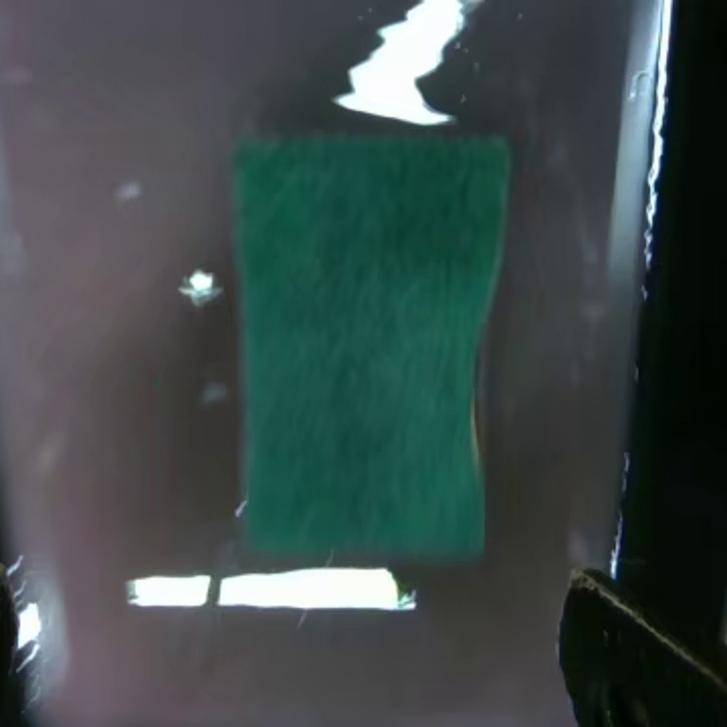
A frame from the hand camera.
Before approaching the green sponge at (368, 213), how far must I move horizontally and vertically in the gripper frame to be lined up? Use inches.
Right 0.6 inches / up 1.7 inches.
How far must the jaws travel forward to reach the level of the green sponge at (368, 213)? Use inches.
2.2 inches.
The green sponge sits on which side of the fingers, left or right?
Right.
